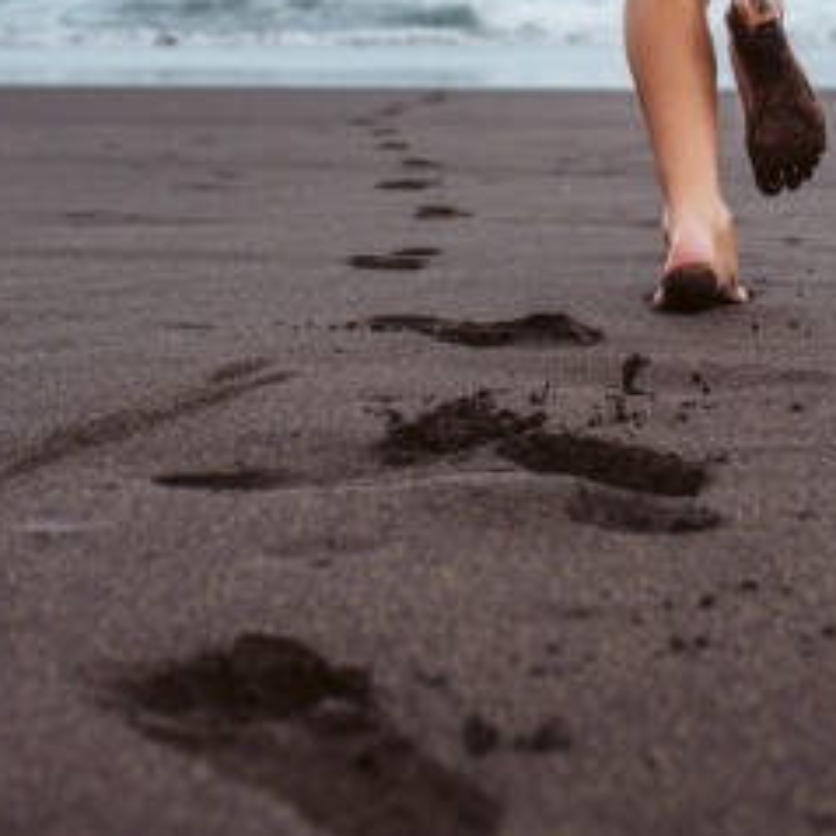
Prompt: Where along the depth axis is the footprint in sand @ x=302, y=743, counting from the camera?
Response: ~88.1 cm.

